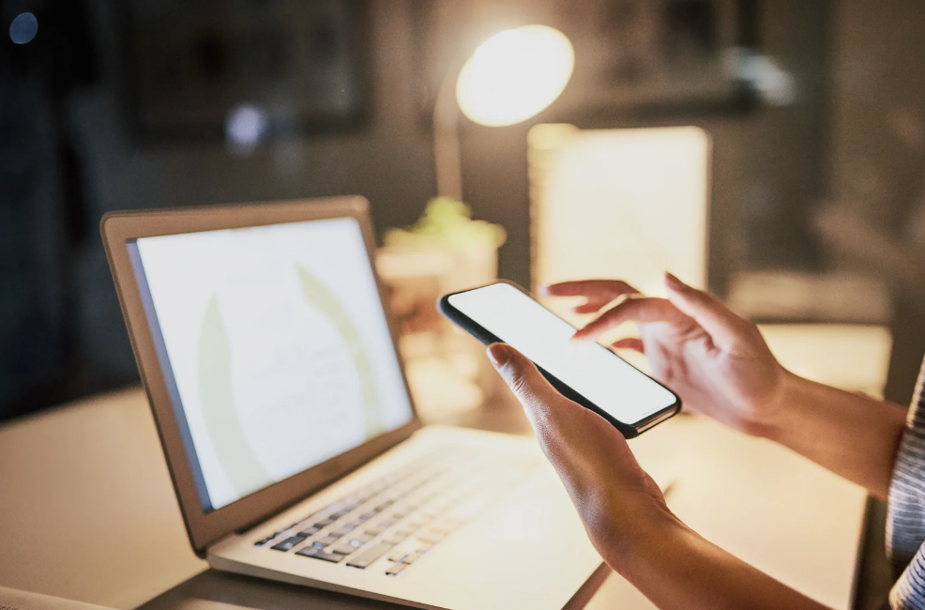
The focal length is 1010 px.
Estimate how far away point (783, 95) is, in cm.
118.4
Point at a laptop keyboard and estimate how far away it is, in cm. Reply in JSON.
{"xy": [401, 511], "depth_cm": 59.5}
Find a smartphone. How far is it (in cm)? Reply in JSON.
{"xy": [563, 355], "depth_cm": 63.0}
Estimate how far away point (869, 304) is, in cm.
119.0
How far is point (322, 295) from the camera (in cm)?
67.9
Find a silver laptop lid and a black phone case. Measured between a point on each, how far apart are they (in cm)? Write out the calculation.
Silver laptop lid: at (260, 351), depth ≈ 62.0 cm
Black phone case: at (553, 379), depth ≈ 57.8 cm
Gap in the image plane ≈ 17.7 cm
Depth gap = 62.0 − 57.8 = 4.2 cm
Total distance = √(gap in the image plane² + depth gap²) = √(17.7² + 4.2²) = 18.2 cm
